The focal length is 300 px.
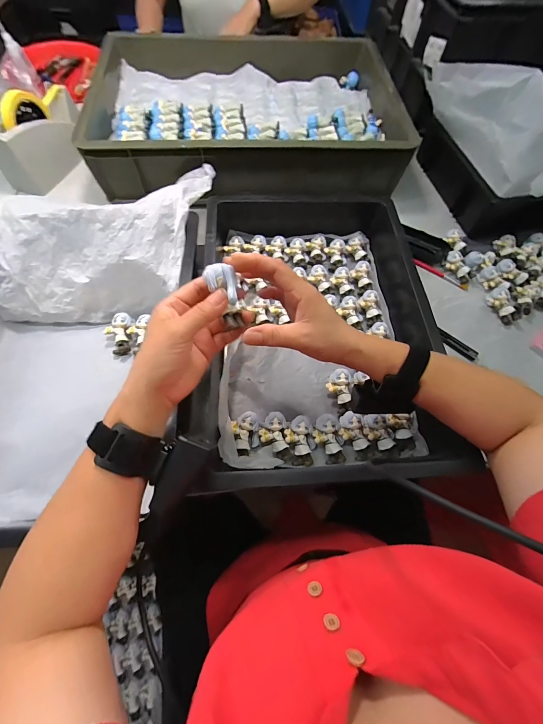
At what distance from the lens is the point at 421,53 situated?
558 millimetres

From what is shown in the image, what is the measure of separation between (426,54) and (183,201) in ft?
1.799

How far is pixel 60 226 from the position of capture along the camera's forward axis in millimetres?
394

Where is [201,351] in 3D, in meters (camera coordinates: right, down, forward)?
(-0.067, -0.010, 0.286)

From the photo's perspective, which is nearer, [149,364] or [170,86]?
[149,364]

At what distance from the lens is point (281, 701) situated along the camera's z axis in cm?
17.7

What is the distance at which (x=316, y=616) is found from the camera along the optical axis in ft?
0.722

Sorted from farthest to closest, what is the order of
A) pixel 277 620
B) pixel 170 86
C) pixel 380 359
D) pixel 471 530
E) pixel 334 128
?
pixel 170 86 > pixel 334 128 > pixel 471 530 > pixel 380 359 > pixel 277 620

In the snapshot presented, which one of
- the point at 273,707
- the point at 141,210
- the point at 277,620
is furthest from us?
the point at 141,210

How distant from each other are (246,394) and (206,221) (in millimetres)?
267

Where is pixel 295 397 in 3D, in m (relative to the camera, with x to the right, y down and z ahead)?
(0.034, 0.050, 0.421)

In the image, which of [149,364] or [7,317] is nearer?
[149,364]

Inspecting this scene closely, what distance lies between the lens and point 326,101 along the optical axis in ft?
2.067

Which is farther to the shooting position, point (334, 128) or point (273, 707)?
point (334, 128)

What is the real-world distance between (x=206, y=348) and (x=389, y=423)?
0.255 m

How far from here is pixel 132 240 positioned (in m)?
0.391

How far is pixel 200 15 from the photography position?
809 millimetres

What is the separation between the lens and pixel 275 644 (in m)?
0.208

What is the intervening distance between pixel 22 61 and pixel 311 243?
2.599 feet

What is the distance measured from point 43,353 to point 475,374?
529mm

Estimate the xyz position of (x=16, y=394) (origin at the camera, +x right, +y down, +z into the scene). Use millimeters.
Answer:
(-336, 42, 392)

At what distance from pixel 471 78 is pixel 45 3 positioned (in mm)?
1897

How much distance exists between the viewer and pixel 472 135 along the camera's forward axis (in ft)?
1.554
